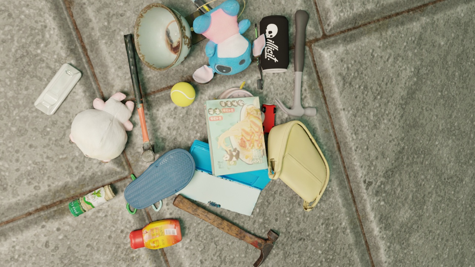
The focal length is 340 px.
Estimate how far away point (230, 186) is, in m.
0.930
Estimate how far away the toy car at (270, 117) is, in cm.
99.1
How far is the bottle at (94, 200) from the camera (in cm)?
87.4
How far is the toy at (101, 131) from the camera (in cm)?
84.9
